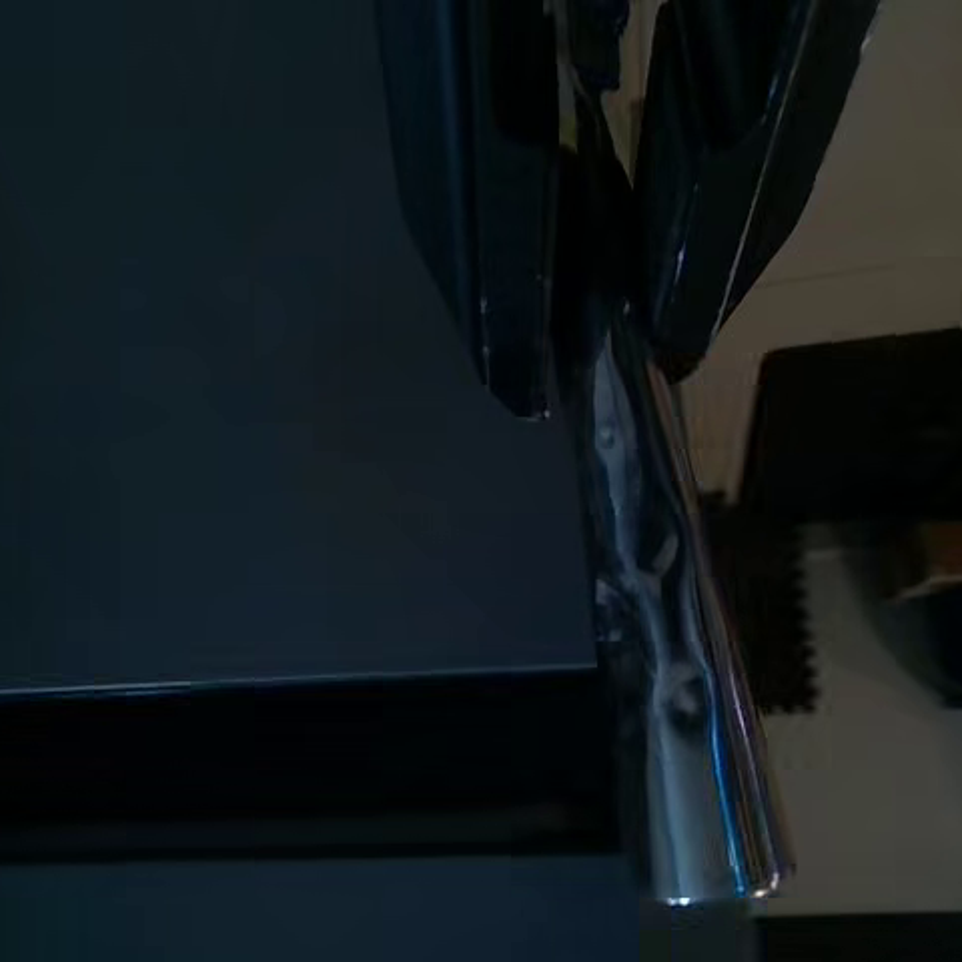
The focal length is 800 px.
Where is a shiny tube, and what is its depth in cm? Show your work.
Location: (704, 840)
Endpoints: (599, 356), (718, 898)
Span in the image = sqrt((718 - 599)^2 + (898 - 356)^2) = 555 px
True span: about 5.5 cm
Distance from the camera = focal length * true span / span in the image = 800 * 5.5 / 555 = 7.9 cm
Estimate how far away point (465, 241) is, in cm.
7.3
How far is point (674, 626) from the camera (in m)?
0.08
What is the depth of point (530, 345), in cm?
8.5
